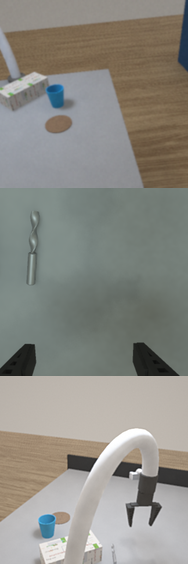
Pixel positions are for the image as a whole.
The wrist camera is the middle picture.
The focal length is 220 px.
the drill bit horizontal side vs hand = left
Vertical fingertip aim correction toward the drill bit (wrist cam) = up
distance camera to the drill bit = 0.284 metres
